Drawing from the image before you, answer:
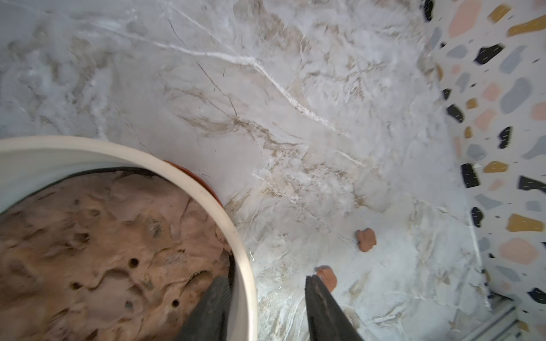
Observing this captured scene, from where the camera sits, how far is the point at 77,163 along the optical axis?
0.135 metres

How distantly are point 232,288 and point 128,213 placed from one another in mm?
107

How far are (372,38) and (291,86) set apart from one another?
0.208 m

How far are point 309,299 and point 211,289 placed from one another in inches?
1.79

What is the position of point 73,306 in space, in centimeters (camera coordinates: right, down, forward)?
(-14.6, 8.9, 14.1)

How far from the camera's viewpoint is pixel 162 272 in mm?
157

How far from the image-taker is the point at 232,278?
17.7 cm

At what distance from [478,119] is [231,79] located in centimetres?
53.8

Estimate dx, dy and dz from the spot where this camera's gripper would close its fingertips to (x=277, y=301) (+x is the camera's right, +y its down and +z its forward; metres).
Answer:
(0.012, 0.129, 0.200)

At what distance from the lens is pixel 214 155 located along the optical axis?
0.284 meters

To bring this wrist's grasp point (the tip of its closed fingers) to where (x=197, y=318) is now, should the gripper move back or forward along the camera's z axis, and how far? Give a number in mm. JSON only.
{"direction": "back", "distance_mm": 28}

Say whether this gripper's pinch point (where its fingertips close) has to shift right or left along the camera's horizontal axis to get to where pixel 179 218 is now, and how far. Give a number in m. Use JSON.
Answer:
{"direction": "left", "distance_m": 0.077}

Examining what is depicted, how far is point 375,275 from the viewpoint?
13.61 inches

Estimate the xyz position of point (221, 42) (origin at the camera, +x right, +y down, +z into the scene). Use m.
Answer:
(-0.075, -0.197, 0.297)

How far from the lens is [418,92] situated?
401 millimetres

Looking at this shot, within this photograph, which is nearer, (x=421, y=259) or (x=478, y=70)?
(x=421, y=259)

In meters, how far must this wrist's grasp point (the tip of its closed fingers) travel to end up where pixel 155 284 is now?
0.115

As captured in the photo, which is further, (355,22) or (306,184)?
(355,22)

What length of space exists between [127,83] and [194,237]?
23.1 cm

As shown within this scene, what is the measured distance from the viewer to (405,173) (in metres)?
0.379

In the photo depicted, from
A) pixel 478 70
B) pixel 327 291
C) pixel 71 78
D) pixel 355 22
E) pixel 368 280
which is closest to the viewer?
pixel 327 291

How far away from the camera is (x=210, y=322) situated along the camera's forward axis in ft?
0.214

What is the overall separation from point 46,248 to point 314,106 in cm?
35.3

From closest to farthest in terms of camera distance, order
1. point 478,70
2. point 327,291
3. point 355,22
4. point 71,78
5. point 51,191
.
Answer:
1. point 327,291
2. point 51,191
3. point 71,78
4. point 355,22
5. point 478,70

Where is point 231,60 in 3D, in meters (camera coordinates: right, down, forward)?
(-0.060, -0.171, 0.299)

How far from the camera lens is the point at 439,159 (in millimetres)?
405
